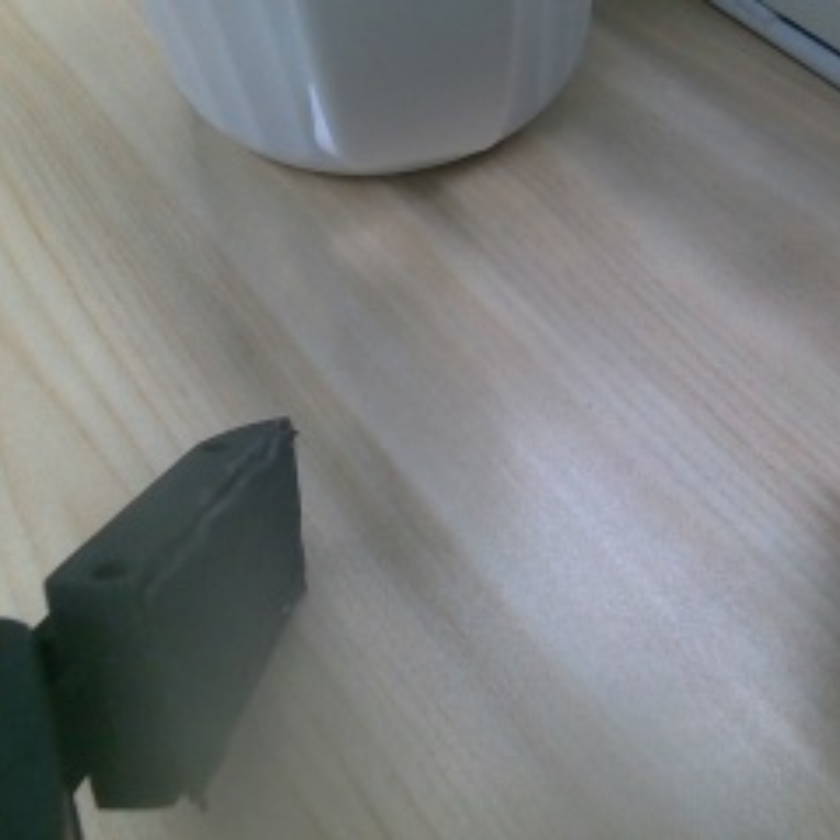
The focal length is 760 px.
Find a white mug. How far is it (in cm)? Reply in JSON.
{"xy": [358, 85], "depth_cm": 11.5}
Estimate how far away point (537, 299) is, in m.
0.125
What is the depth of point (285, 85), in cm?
11.7
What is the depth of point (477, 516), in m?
0.107
